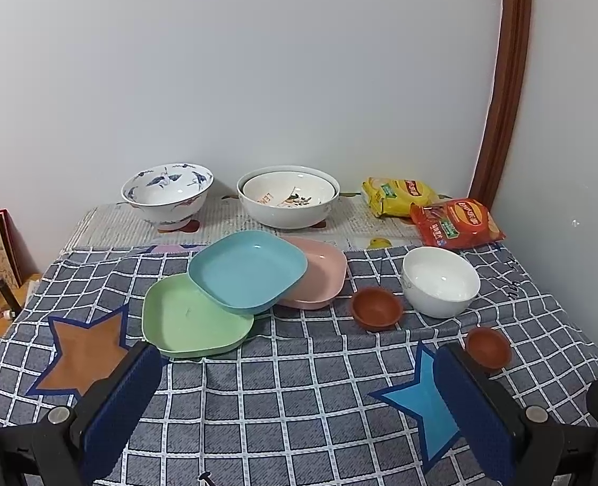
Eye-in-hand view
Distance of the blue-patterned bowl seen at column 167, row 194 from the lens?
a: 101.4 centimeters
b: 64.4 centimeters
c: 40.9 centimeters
b
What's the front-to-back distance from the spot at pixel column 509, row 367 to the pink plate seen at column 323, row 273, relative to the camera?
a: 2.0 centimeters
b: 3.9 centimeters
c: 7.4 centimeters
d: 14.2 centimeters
d
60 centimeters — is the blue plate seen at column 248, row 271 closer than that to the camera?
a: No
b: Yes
b
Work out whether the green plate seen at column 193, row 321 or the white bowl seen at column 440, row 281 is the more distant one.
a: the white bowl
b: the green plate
a
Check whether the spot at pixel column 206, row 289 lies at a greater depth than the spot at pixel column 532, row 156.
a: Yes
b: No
b
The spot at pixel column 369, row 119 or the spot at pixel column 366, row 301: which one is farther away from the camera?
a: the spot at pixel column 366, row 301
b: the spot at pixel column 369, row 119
b
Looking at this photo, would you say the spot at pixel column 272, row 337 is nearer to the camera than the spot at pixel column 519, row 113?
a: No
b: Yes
b
